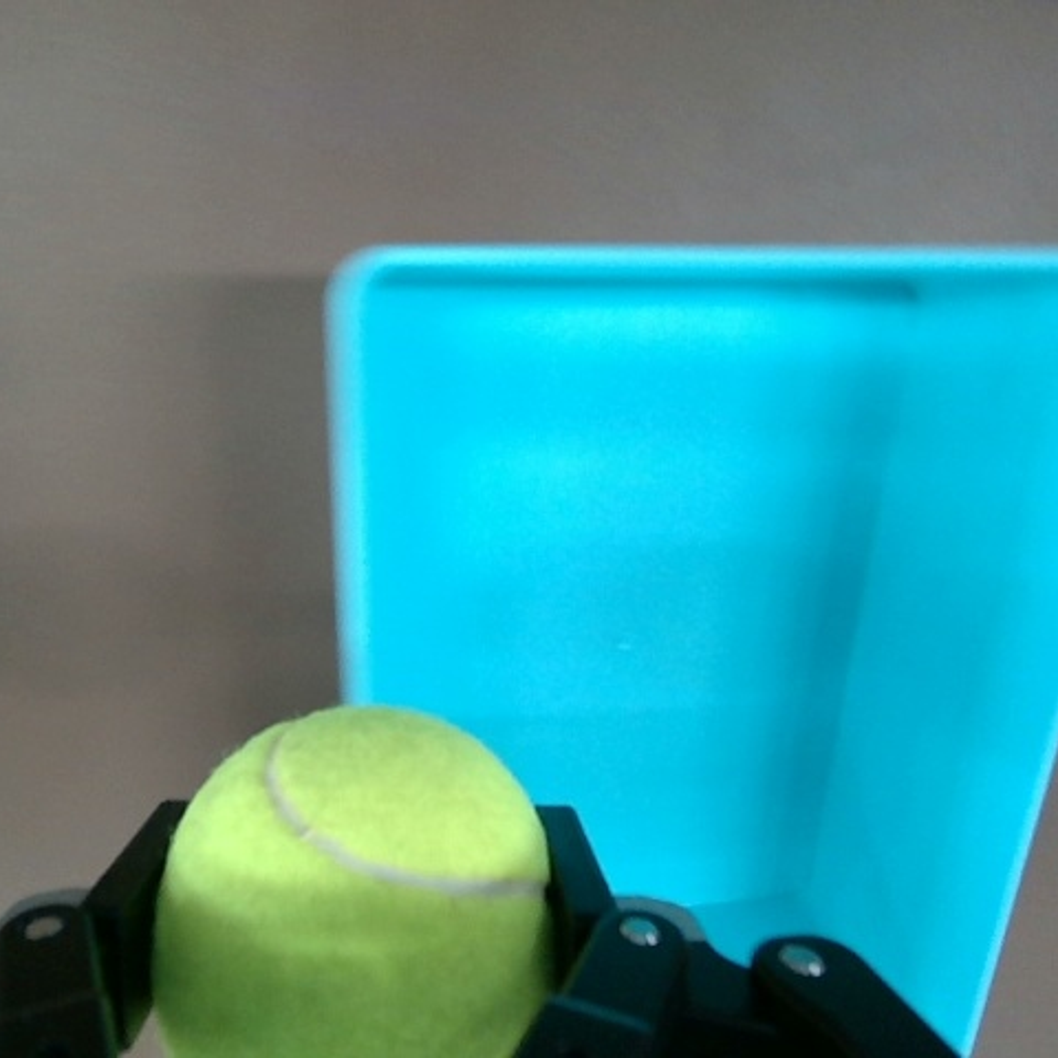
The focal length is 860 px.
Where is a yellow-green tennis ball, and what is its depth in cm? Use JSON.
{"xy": [358, 884], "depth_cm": 11.4}
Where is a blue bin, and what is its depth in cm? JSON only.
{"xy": [953, 664], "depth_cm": 35.5}
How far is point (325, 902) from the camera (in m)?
0.113
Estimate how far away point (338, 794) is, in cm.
12.6
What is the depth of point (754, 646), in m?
0.399
